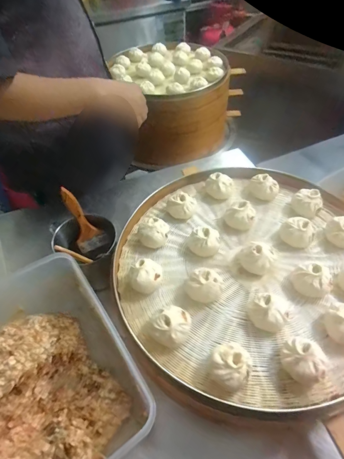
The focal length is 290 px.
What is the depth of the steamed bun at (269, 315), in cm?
46.8
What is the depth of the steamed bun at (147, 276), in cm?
51.6
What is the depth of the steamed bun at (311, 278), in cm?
49.4
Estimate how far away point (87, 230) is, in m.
0.60
